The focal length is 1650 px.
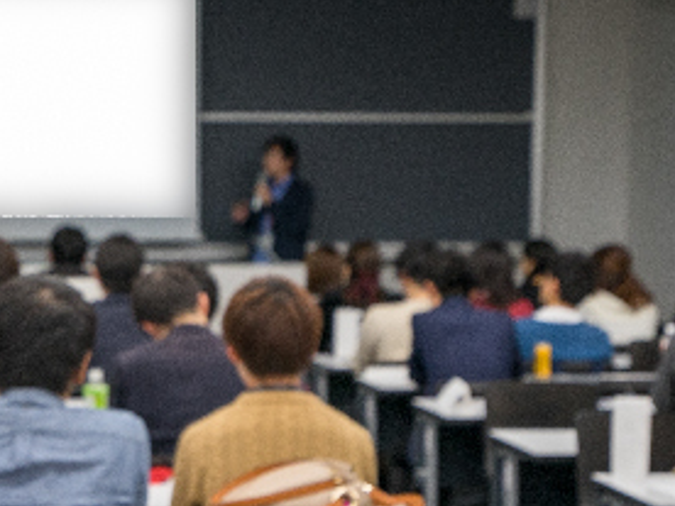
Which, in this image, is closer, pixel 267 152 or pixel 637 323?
pixel 637 323

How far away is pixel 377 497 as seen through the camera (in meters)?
3.16

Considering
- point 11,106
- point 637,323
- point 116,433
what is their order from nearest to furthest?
1. point 116,433
2. point 637,323
3. point 11,106

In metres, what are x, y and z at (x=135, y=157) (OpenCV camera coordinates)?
(-1.38, -0.66, 11.28)

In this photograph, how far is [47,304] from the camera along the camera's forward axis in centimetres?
313

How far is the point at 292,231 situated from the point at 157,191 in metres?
0.96

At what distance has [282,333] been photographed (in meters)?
3.50

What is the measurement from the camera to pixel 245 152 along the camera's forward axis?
1180cm

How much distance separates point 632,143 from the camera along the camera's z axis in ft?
41.0

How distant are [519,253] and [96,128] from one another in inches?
129

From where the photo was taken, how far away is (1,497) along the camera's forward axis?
2.88 metres

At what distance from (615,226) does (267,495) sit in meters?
9.73

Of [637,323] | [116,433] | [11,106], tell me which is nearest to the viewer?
[116,433]

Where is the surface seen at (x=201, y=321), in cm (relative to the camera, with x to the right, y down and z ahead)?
(-42, 21, 509)

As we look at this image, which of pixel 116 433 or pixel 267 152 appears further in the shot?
pixel 267 152

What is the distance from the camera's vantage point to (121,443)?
9.86 feet

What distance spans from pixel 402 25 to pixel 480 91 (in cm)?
74

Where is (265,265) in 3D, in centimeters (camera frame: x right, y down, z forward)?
(-49, 8, 1121)

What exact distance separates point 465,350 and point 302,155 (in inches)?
225

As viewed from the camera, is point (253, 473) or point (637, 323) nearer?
point (253, 473)

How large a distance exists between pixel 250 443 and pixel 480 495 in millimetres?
2701

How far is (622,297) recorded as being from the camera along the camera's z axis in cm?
801

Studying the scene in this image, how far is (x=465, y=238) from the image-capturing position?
12.3m
